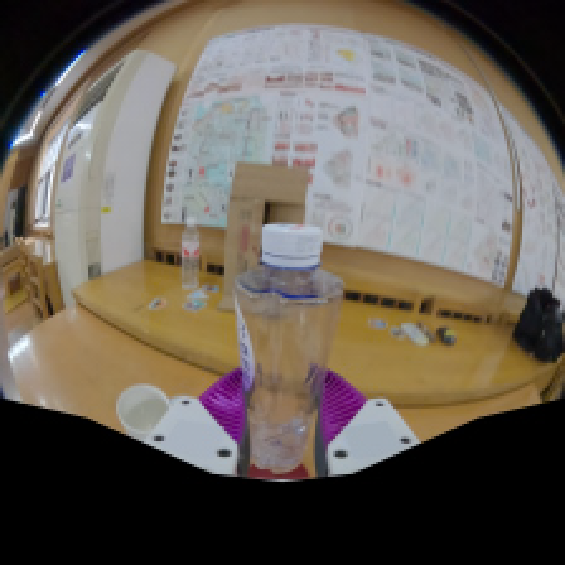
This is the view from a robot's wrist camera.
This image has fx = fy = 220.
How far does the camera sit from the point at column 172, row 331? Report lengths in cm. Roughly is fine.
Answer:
~45 cm.
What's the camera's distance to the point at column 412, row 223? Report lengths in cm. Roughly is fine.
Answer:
~68 cm.
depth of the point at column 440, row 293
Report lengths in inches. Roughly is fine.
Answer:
~29 in.
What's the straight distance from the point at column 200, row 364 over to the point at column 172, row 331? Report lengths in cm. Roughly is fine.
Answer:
~11 cm.
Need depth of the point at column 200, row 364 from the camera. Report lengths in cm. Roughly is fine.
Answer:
~42 cm.
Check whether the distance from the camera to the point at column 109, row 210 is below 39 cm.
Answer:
No.
